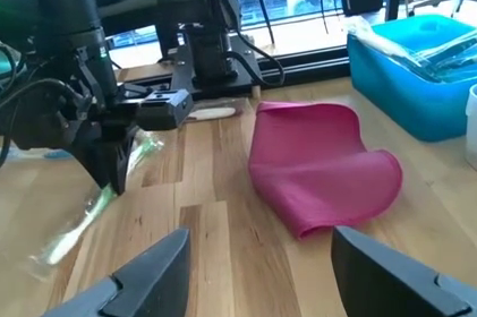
| the blue bin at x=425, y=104 distance from viewpoint | 346mm. |
| the blue bin lateral displacement relative to the gripper | 170mm to the right. |
